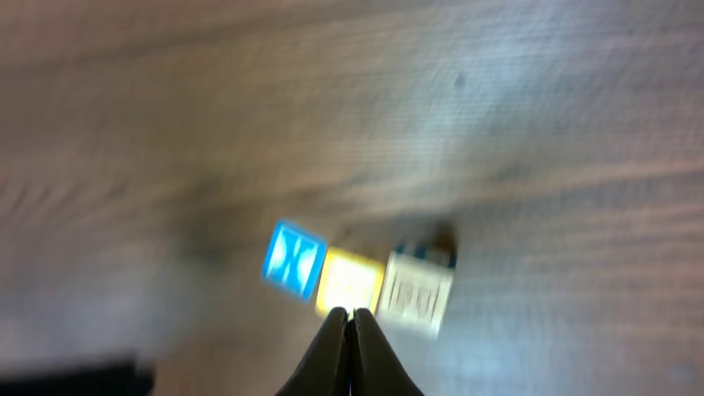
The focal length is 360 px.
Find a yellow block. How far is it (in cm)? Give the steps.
Pixel: (353, 274)
Opposite edges: (321, 280), (379, 292)
Size in the image = √((379 − 321)² + (292 − 280)²) = 59 px
True size ≈ 2.9 cm
Distance = focal length × true size / size in the image = 360 × 2.9 / 59 = 17.7 cm
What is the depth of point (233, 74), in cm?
20.9
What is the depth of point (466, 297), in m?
0.18
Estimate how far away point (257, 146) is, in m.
0.21
